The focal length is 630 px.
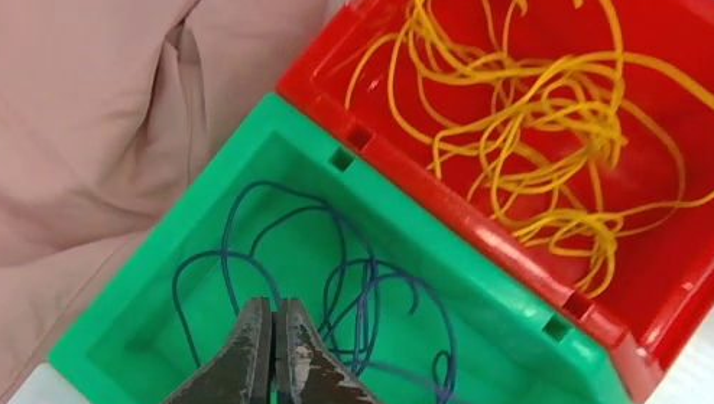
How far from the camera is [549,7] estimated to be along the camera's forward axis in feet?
0.825

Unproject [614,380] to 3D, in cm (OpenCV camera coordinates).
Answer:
(8.7, 6.1, 22.0)

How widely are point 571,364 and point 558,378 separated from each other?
1.40 inches

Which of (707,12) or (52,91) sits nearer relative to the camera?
(707,12)

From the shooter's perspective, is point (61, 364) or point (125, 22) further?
point (125, 22)

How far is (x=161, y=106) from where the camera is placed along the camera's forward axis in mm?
270

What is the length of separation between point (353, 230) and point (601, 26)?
0.400ft

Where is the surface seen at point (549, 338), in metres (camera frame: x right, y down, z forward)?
(0.061, 0.044, 0.206)

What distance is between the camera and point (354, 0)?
0.730ft

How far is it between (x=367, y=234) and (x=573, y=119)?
9.4cm

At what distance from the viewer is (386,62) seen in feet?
0.822

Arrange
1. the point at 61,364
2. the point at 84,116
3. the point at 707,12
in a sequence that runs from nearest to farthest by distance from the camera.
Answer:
the point at 61,364 → the point at 707,12 → the point at 84,116

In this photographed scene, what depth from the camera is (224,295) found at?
0.270m

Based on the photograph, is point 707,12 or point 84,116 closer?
point 707,12

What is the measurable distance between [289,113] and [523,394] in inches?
6.16

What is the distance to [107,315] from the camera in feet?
0.656

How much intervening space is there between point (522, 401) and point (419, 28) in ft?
0.525

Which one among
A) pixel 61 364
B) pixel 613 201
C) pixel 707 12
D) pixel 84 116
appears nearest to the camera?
pixel 61 364

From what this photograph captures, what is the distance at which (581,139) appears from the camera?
270mm

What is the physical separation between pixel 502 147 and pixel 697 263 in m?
0.083

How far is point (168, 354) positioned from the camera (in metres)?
0.257

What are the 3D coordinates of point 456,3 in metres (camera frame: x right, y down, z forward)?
(0.042, -0.087, 0.286)

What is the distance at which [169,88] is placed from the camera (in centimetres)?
26.6
